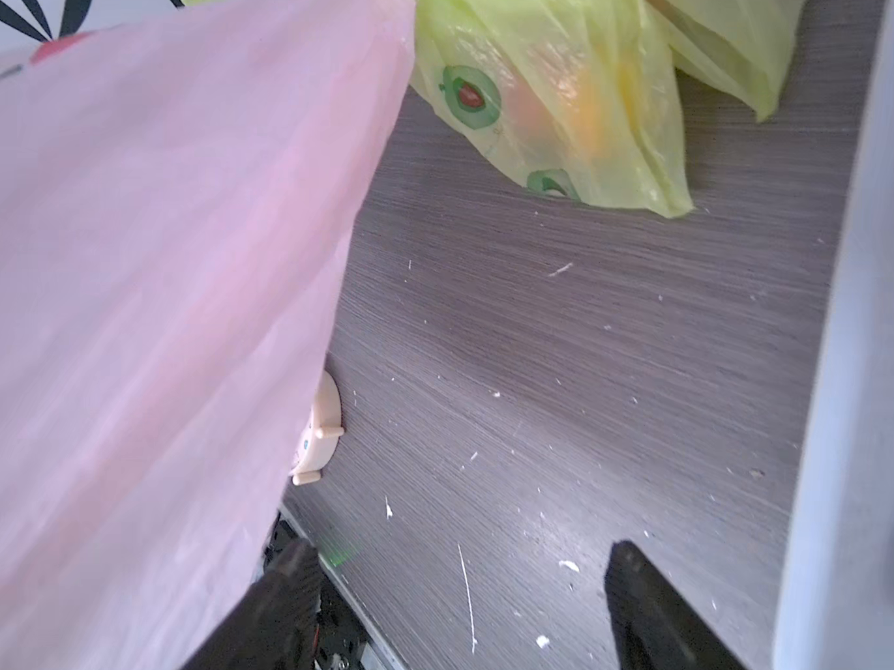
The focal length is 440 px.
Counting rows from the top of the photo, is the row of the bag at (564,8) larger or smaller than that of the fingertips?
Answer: The row number is smaller for the bag at (564,8).
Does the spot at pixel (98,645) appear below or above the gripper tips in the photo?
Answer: In the photo, the spot at pixel (98,645) is below the gripper tips.
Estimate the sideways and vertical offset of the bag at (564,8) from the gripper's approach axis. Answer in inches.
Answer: It's 1.7 in to the right and 4.6 in up in the gripper's frame.
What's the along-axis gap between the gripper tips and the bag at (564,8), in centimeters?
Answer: Around 20.3 cm to go.
